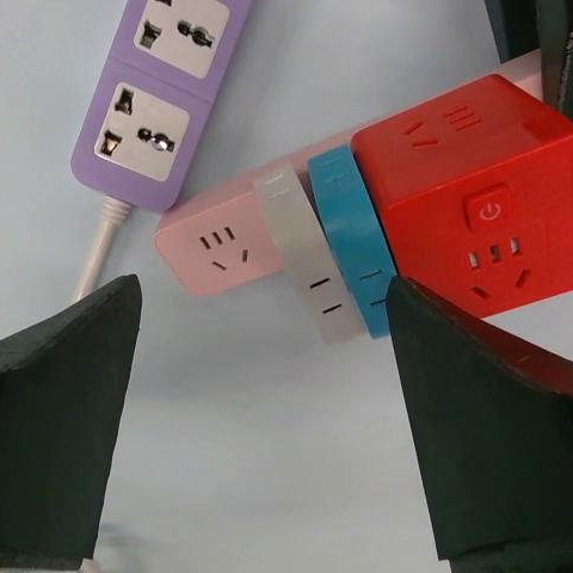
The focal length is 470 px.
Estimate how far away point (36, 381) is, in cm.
8.5
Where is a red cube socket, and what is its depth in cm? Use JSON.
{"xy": [479, 173], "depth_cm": 12.7}
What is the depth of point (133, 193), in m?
0.20
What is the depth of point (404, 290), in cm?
13.3
